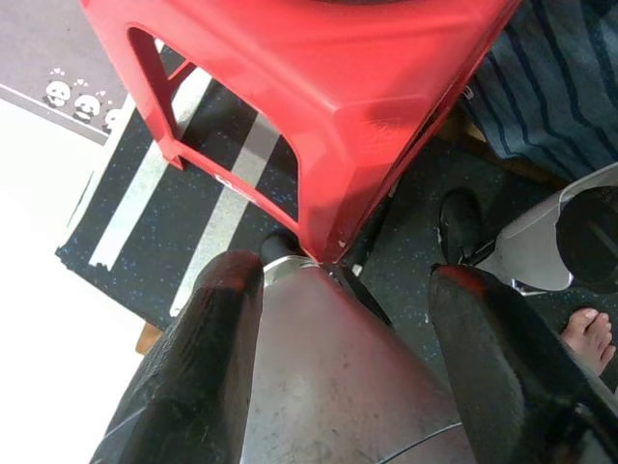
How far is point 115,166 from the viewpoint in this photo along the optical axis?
2.168ft

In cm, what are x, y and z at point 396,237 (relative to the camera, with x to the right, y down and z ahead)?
(14.5, 1.1, 68.2)

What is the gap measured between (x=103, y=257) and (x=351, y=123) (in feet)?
1.888

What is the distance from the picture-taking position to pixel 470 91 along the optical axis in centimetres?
58.7

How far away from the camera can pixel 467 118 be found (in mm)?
680

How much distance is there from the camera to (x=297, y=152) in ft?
0.972

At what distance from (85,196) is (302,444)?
0.687 metres

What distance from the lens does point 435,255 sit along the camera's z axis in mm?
684

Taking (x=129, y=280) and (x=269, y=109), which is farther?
(x=129, y=280)

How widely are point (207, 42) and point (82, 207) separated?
1.754 ft

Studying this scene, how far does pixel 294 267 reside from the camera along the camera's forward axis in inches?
12.47

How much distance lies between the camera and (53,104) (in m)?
0.771

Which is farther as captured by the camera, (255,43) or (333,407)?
(255,43)

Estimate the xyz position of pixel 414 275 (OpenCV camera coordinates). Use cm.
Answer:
(17.8, 7.8, 68.5)

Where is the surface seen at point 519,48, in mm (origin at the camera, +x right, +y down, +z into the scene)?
(251, -220, 474)

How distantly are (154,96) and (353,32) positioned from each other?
11.18 inches

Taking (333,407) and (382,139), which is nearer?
(333,407)

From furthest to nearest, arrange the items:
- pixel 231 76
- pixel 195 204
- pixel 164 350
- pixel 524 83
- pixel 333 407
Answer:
1. pixel 195 204
2. pixel 524 83
3. pixel 231 76
4. pixel 333 407
5. pixel 164 350

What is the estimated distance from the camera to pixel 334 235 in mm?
438

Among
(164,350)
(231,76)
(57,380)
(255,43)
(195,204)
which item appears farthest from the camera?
(57,380)

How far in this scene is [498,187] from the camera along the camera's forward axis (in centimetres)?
68.4

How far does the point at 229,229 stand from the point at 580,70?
0.517 m

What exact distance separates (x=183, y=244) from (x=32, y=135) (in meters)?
0.414
